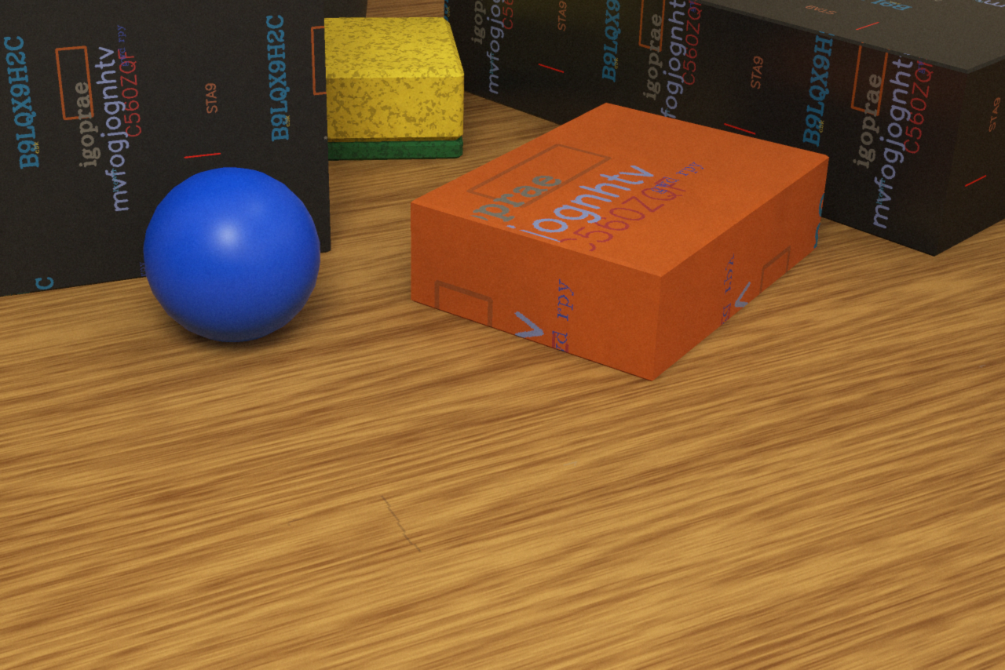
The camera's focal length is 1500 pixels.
**Question:** how far away is the spot at pixel (889, 235) from the box at pixel (617, 235)
No need to be exact.
**Answer:** My estimate is 11 cm.

**Question:** Is it the case that the spot at pixel (329, 31) is closer to the camera than the spot at pixel (889, 235)?
**Answer:** No.

**Question:** What depth would a depth sensor at the camera report for the ball at pixel (232, 254)? No need to be exact.
**Answer:** The camera is 35 cm from the ball at pixel (232, 254).

**Question:** Determine whether the box at pixel (617, 235) is positioned at a distance of less than 20 cm from the camera.
**Answer:** No.

